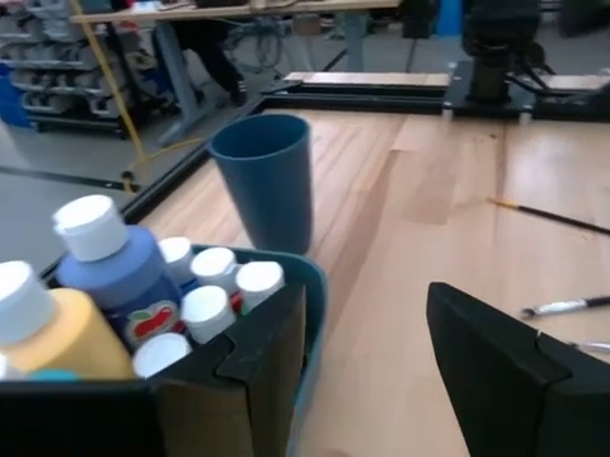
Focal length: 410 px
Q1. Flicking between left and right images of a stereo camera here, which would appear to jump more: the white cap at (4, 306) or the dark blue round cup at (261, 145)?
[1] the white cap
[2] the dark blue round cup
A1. [1] the white cap

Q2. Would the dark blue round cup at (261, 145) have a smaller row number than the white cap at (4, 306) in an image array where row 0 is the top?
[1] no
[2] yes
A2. [2] yes

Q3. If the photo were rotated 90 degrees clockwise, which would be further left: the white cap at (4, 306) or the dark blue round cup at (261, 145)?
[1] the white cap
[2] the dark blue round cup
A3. [1] the white cap

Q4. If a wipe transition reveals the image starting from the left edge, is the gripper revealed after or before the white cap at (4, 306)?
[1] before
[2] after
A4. [2] after

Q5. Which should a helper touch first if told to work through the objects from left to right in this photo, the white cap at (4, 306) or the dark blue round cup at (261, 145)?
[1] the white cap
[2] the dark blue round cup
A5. [1] the white cap

